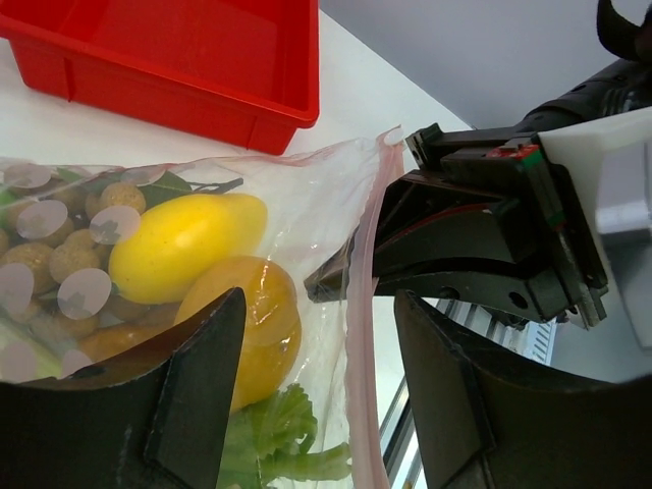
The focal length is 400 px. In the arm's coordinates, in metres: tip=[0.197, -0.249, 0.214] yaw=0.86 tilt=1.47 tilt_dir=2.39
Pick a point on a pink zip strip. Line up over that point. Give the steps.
Pink zip strip: at (361, 336)
Spot straight below the gripper: (277, 349)
Offset right in the image ≈ 0.025 m
Offset up in the image ≈ -0.003 m
Image right, in the arm's axes = (cos(yaw), sin(yaw)) = (cos(0.86), sin(0.86)) = (0.652, 0.758)
Image up, in the arm's axes = (-sin(yaw), cos(yaw)) = (-0.758, 0.652)
Move = offset right × image right + offset up × image up = 0.025 × (0.652, 0.758) + (-0.003) × (-0.758, 0.652) = (0.019, 0.017) m
Goal = tip + move = (0.197, -0.249) + (0.019, 0.017) = (0.216, -0.232) m
Distance to move = √(0.019² + 0.017²) = 0.025 m
Lined up before moving (within 0.02 m)? 0.025 ≥ 0.02, so no
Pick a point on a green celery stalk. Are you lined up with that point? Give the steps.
Green celery stalk: at (275, 443)
Spot straight below the gripper: (277, 349)
Offset right in the image ≈ 0.004 m
Offset up in the image ≈ -0.040 m
Image right, in the arm's axes = (cos(yaw), sin(yaw)) = (cos(0.86), sin(0.86)) = (0.652, 0.758)
Image up, in the arm's axes = (-sin(yaw), cos(yaw)) = (-0.758, 0.652)
Move = offset right × image right + offset up × image up = 0.004 × (0.652, 0.758) + (-0.040) × (-0.758, 0.652) = (0.033, -0.023) m
Goal = tip + move = (0.197, -0.249) + (0.033, -0.023) = (0.230, -0.272) m
Distance to move = √(0.033² + (-0.023)²) = 0.040 m
Lined up (within 0.02 m)? 0.040 ≥ 0.02, so no
